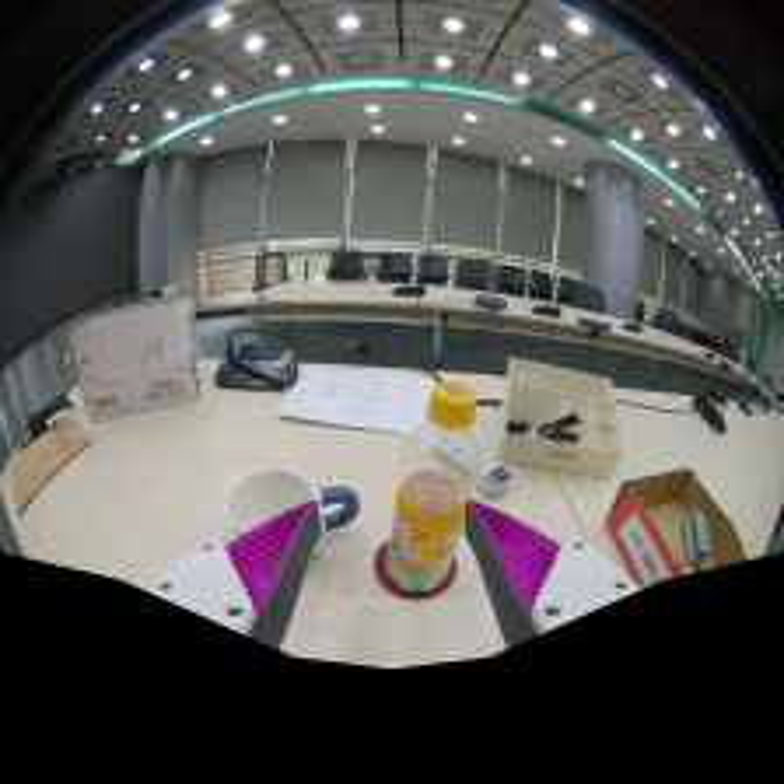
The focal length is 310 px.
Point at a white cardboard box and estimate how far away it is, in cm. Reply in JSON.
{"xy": [138, 358], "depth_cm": 45.5}
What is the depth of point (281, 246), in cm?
448.1
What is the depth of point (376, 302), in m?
1.671
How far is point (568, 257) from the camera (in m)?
5.073
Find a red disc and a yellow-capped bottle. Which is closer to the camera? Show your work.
Red disc: at (383, 575), depth ≈ 27.8 cm
Yellow-capped bottle: at (442, 460), depth ≈ 18.6 cm
Compare the depths: 18.6 < 27.8
Closer to the camera: yellow-capped bottle
